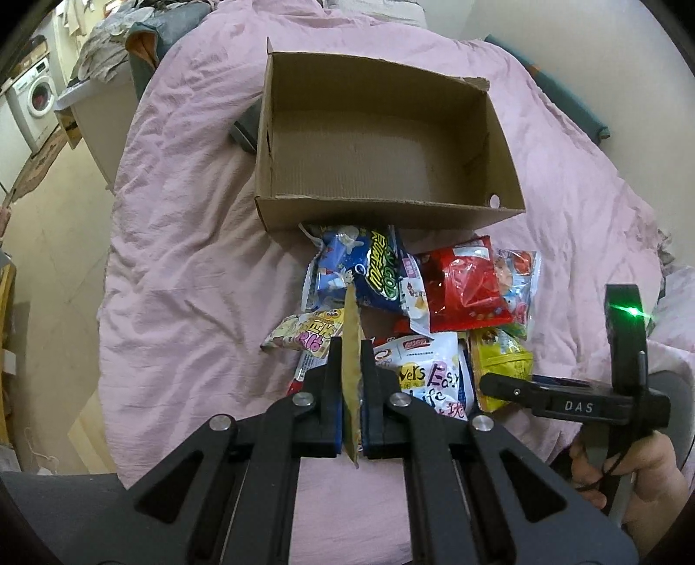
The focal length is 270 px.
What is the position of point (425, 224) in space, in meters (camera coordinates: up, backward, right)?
(0.060, -0.279, 0.083)

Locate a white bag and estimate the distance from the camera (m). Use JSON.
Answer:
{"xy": [426, 378], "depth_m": 0.173}

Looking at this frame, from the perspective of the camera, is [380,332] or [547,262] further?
[547,262]

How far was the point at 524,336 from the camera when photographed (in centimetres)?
22.5

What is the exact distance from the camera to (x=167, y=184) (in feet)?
0.87

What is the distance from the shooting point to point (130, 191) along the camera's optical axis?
0.776ft

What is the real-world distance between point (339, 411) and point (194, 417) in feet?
0.58

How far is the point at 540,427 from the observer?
19.9 cm

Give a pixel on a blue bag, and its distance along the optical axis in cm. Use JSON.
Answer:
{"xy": [361, 270], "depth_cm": 20.9}

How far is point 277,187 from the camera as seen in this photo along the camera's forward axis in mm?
281

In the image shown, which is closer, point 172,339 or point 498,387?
point 498,387

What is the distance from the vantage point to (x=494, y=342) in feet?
0.66

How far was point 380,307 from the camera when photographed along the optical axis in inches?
8.68

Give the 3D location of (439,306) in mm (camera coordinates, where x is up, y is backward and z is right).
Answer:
(-22, -209, 74)

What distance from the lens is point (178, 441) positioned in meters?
0.15

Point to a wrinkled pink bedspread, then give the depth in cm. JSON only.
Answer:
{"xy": [174, 261], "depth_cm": 22.0}

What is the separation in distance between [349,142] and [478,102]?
19.0cm

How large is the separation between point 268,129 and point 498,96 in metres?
0.78

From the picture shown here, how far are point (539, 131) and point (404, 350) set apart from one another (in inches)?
32.50

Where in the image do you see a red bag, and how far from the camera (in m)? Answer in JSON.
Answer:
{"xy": [461, 287], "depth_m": 0.210}

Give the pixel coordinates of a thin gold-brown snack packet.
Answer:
(351, 322)

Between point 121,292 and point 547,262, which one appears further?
point 547,262
